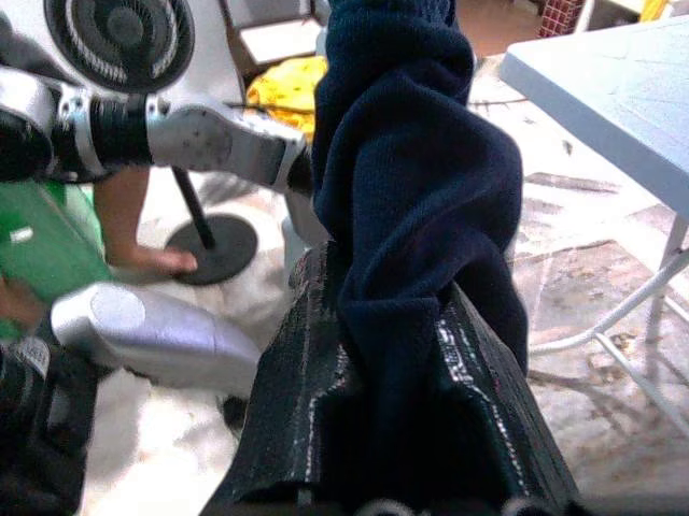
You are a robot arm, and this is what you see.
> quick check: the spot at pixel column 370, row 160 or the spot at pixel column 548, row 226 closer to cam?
The spot at pixel column 370, row 160
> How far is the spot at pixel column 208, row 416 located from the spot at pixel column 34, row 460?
74.7 cm
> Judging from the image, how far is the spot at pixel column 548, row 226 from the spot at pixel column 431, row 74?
140.8 cm
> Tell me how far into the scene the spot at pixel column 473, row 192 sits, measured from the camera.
7.0 cm
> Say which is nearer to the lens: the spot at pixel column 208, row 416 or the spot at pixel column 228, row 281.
The spot at pixel column 208, row 416
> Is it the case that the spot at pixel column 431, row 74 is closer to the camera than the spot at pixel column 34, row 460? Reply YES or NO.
YES
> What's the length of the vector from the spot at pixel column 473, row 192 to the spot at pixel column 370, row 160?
1.7 cm
